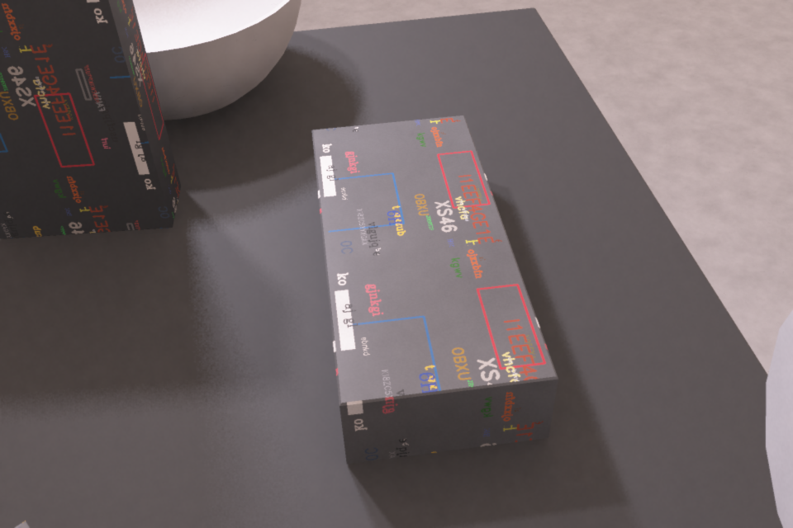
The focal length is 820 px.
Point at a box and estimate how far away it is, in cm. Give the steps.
Location: (424, 295)
Edge pixels: (329, 296), (521, 277)
Span in the image = sqrt((521 - 329)^2 + (296 - 277)^2) = 193 px
True span ≈ 8.4 cm
Depth = focal length * true span / span in the image = 820 * 8.4 / 193 = 35.7 cm
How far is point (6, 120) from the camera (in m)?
0.40
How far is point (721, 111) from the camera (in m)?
2.07
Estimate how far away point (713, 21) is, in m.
2.43
